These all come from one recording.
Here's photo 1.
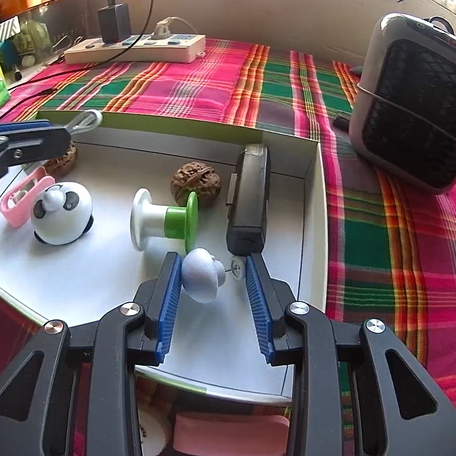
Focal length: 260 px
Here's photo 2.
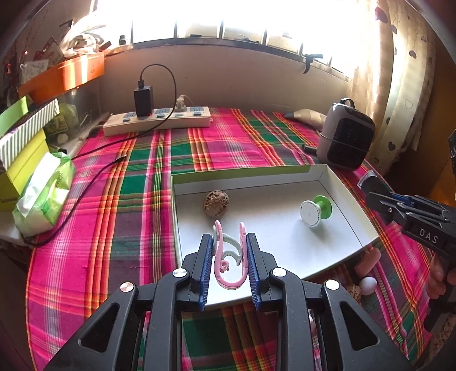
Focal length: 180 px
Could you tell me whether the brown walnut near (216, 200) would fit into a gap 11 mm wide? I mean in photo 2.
Nope
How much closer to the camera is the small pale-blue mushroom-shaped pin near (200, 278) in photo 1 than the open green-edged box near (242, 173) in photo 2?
119 mm
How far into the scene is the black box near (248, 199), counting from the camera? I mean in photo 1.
Roughly 133 mm
